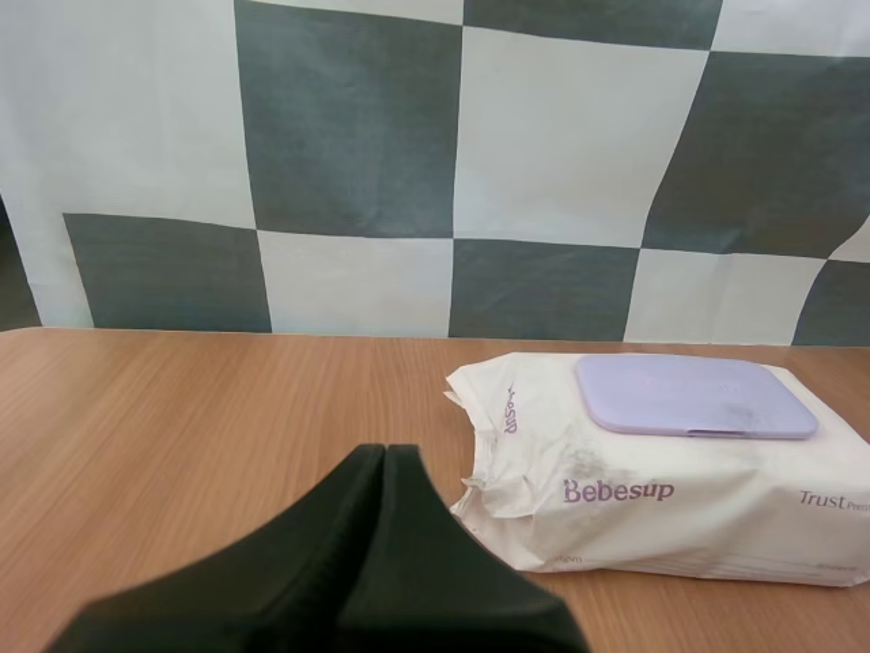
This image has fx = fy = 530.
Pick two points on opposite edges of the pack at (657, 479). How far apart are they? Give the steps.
Actual size ≈ 11.7 cm
Edges: (653, 572), (664, 354)
Apparent size = √((664 - 653)² + (572 - 354)²) = 218 px
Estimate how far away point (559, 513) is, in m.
0.236
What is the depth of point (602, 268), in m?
0.441
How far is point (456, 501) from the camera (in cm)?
29.8
